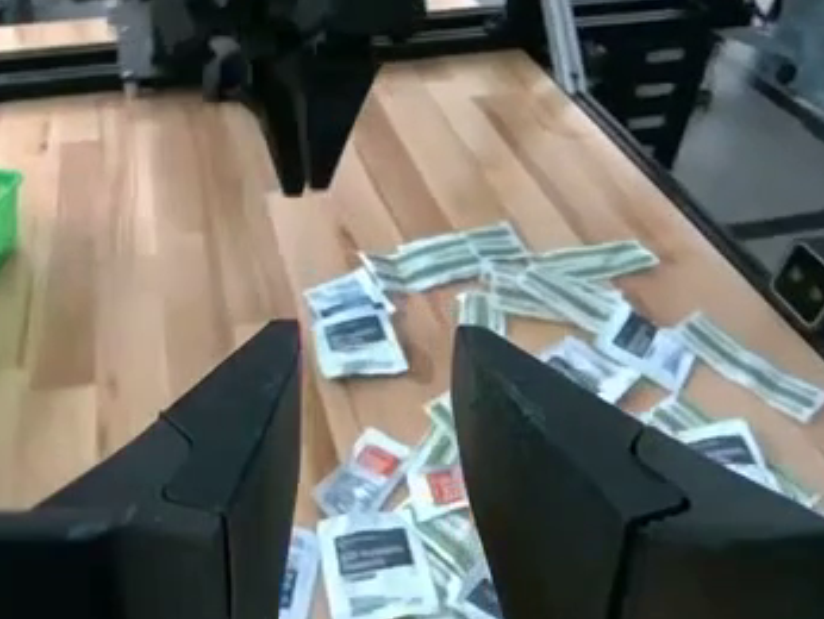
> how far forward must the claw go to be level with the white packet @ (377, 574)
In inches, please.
Roughly 7.9 in.
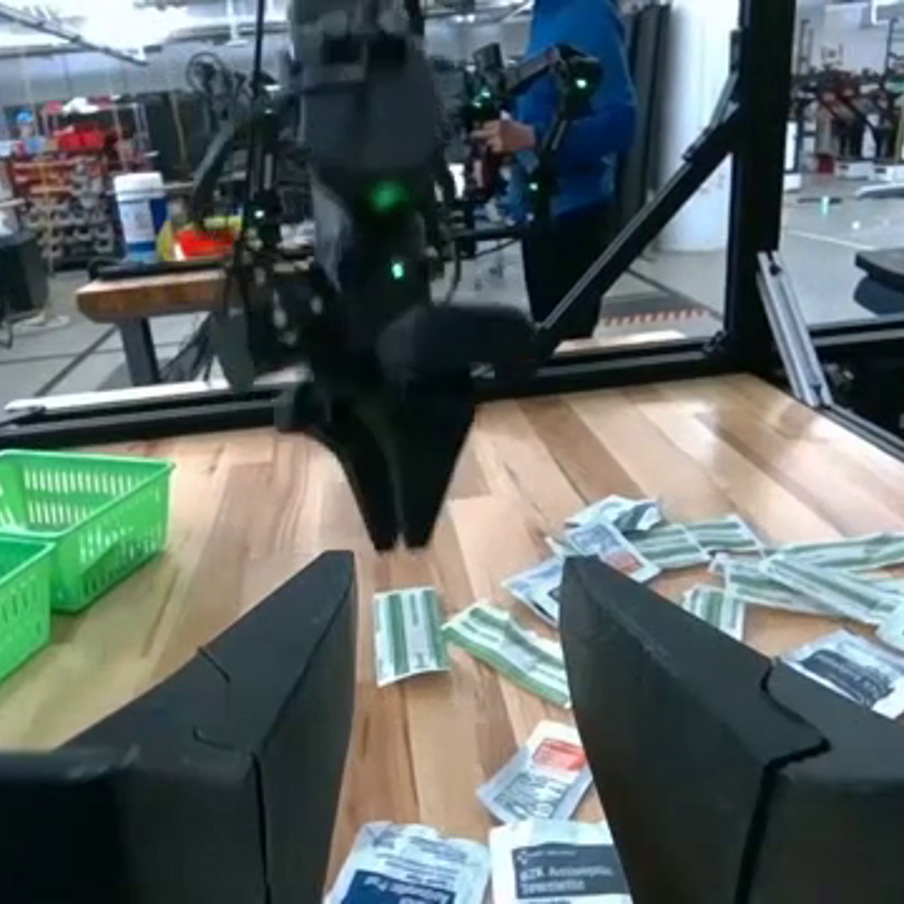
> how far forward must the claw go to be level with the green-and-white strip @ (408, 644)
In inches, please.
Roughly 10.4 in.
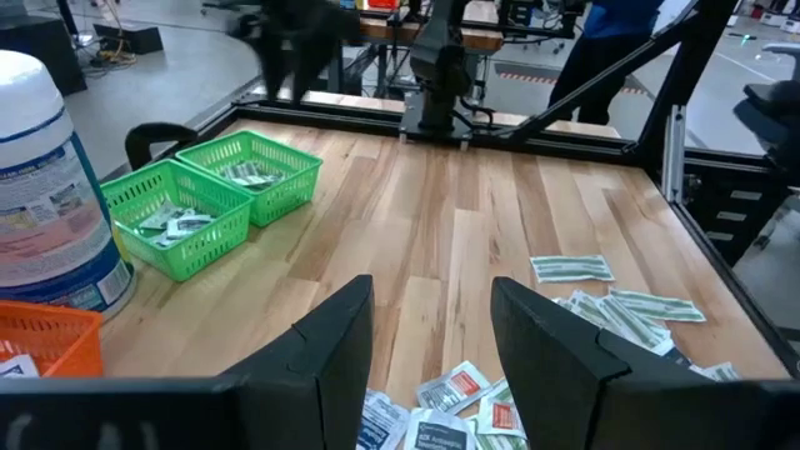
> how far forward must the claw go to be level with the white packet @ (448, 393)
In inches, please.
Roughly 6.7 in.
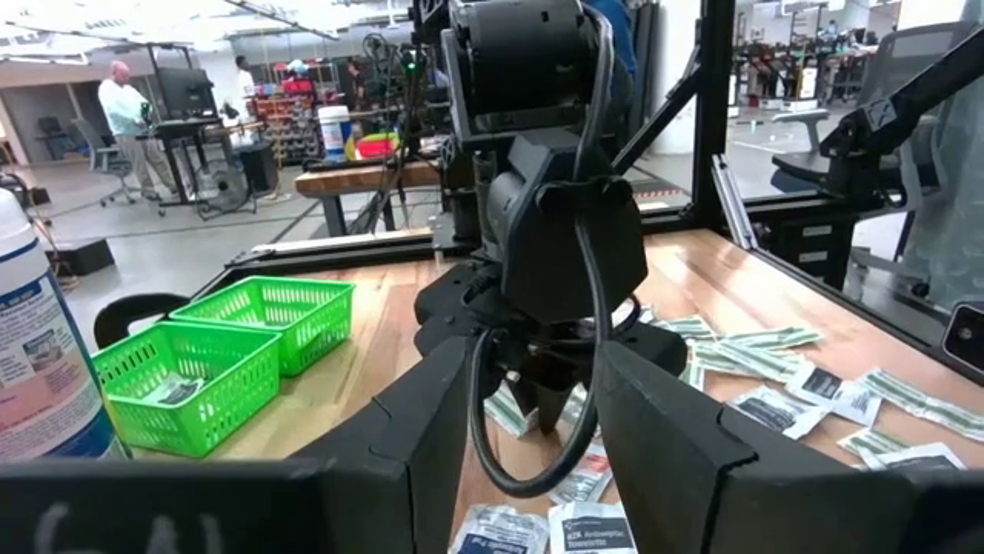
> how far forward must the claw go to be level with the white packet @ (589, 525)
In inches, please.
Roughly 4.9 in.
